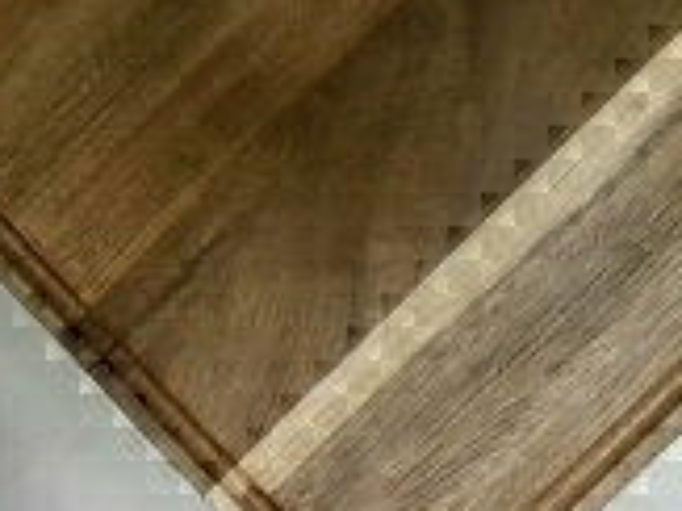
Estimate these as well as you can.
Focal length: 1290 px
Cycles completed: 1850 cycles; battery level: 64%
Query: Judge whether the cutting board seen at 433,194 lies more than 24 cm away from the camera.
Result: yes
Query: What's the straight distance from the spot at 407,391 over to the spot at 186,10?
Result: 15.1 cm
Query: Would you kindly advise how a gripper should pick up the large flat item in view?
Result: Please grip it firmly by an edge and keep it level while lifting so it does not tip.
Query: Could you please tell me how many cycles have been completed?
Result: So far, 1850 cycles have been completed.
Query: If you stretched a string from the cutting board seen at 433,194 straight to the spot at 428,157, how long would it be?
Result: 1.3 cm
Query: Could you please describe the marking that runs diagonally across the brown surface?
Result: A pale, cream-coloured stripe
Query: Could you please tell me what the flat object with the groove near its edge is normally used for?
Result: It is normally used as a surface for cutting and preparing food.
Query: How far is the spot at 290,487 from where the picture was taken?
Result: 43.2 cm
